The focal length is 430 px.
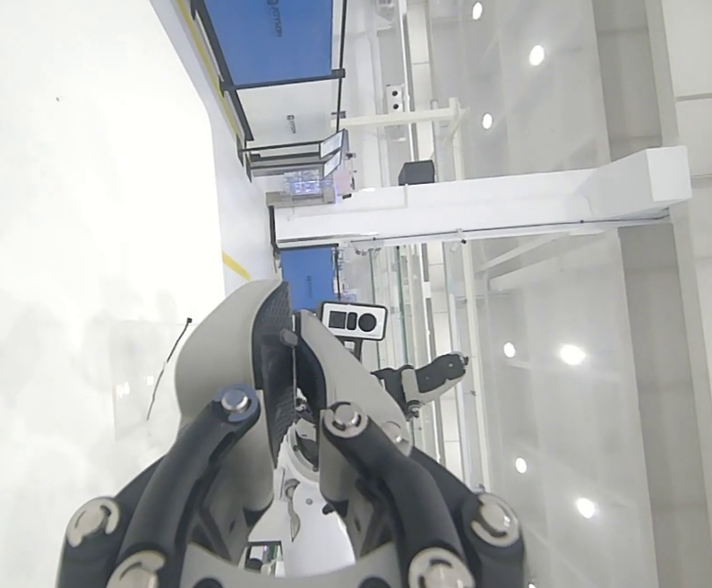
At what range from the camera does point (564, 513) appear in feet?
14.684

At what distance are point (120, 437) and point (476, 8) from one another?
6575mm

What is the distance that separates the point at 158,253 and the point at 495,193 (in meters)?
4.035

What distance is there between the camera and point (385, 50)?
5911 millimetres

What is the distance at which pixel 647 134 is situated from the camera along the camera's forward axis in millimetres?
3773

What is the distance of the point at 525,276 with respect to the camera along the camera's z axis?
196.71 inches

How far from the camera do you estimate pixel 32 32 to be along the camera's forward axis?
0.757 ft

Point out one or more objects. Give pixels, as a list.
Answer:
- zip tie (289, 338)

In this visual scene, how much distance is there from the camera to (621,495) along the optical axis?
390.1 centimetres

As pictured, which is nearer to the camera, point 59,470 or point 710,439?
point 59,470

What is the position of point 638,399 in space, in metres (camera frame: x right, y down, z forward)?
(2.371, 0.906, 3.813)

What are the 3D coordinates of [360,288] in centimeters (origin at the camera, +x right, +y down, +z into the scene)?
(4.0, -7.1, 573.9)

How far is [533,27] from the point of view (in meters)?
4.618

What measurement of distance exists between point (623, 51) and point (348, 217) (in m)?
2.650

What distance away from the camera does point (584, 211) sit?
3861 mm

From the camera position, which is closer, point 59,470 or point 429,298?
point 59,470

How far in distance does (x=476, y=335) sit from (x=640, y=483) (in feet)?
7.519

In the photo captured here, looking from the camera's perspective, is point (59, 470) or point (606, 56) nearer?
point (59, 470)
